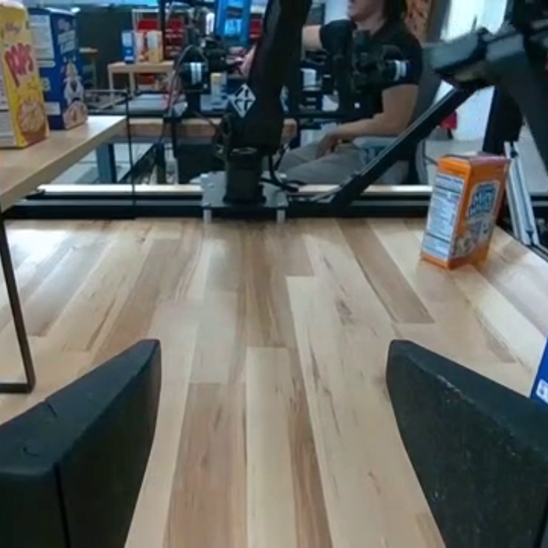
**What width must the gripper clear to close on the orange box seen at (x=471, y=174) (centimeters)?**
8.1 centimeters

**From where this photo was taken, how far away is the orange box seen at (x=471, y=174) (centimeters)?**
51.9 centimeters

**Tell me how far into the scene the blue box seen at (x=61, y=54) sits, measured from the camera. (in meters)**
0.530 meters

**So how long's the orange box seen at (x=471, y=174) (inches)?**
5.1 inches

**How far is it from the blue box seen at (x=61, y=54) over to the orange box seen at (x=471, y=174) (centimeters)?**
45.7 centimeters

